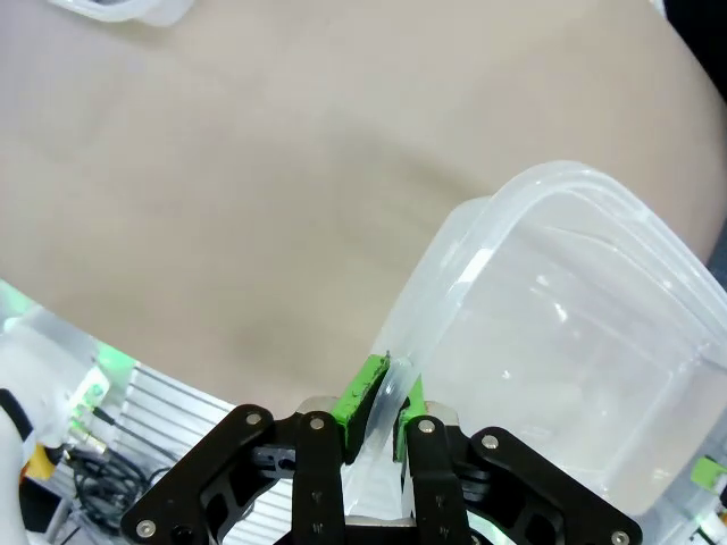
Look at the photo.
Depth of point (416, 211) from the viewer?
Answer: 33.7 centimeters
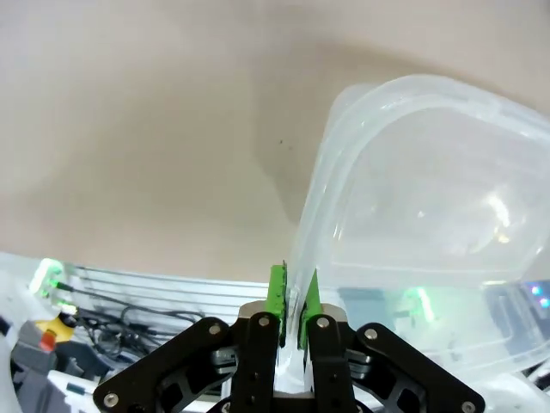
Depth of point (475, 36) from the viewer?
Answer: 16.5 centimeters
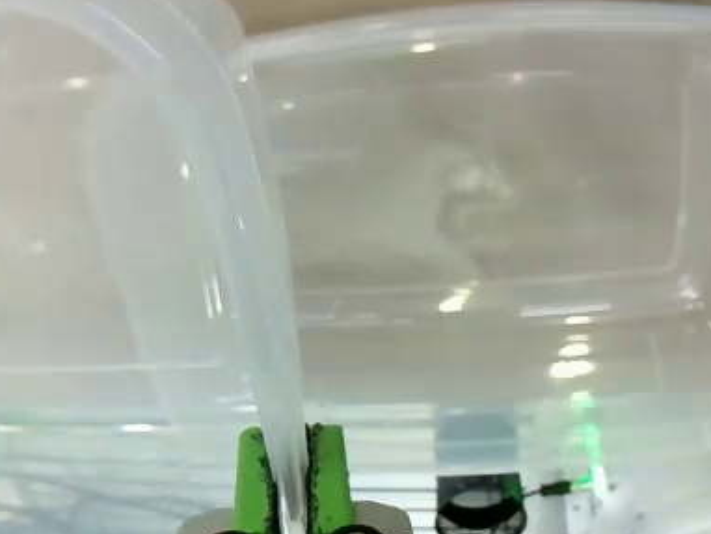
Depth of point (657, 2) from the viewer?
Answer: 30.3 centimeters
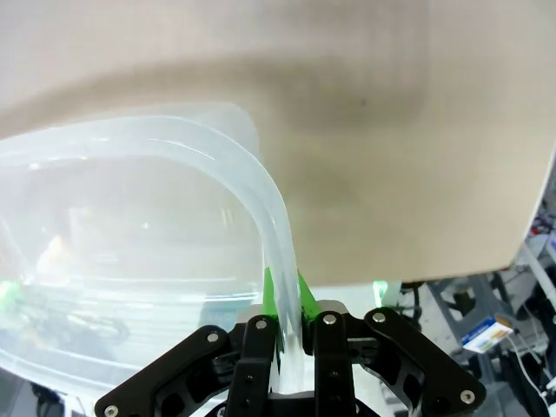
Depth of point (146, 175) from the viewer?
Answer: 21.0 centimeters
